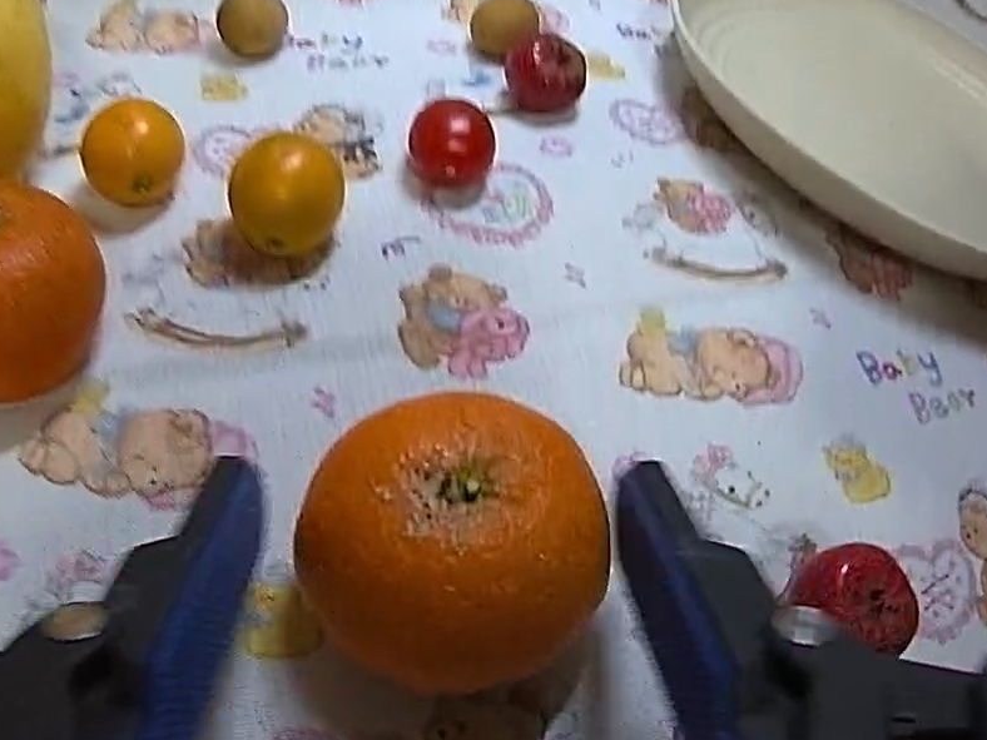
1. When shrinking the frame from the right edge only, which survives the crop longest, the big orange near (452, 539) or the small red fruit near (853, 597)?
the big orange
2. If this camera image were flipped horizontally once, which side of the big orange near (452, 539) would the small red fruit near (853, 597) be on: left or right?
left
3. Which vertical rule-of-thirds line is the cream plate near (892, 115) nearer to: left or right?
right
4. Nudging the cream plate near (892, 115) so it sits nearer the image's vertical centre line means moving it which way, right or left?
left
